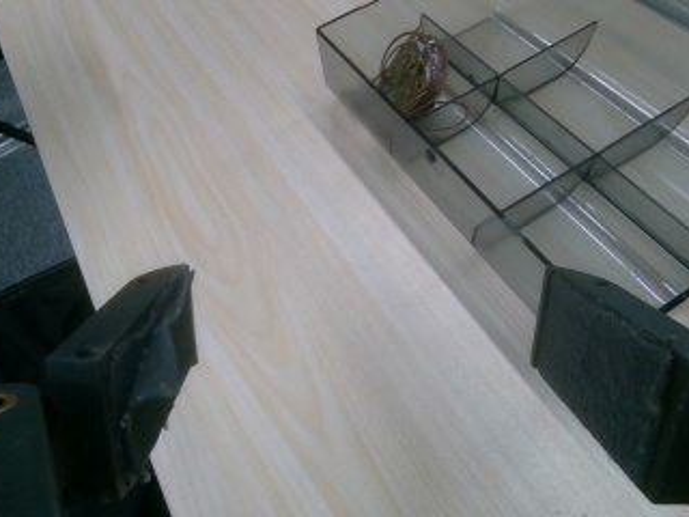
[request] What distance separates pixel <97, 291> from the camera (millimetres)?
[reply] About 216 mm
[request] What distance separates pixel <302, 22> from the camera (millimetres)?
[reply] About 294 mm
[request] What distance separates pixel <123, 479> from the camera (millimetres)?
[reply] About 67 mm
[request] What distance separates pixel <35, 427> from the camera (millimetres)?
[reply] About 56 mm
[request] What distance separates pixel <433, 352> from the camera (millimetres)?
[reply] About 186 mm
